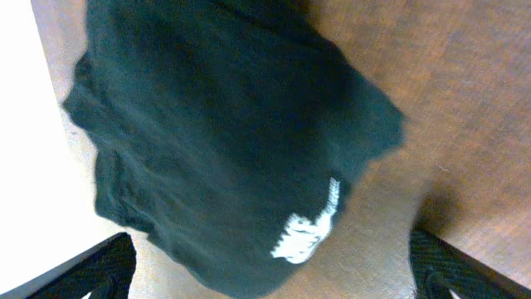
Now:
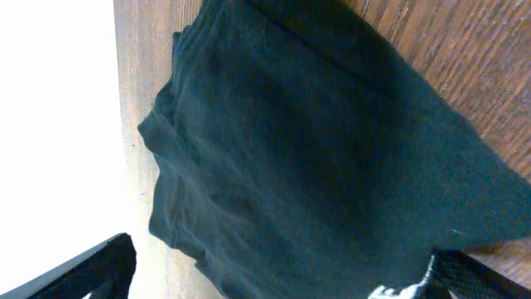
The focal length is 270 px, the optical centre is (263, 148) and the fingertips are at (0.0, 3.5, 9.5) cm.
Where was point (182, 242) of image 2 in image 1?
[130, 218]
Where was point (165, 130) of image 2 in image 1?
[88, 102]
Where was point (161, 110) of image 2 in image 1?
[80, 81]
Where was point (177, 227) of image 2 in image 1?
[123, 204]
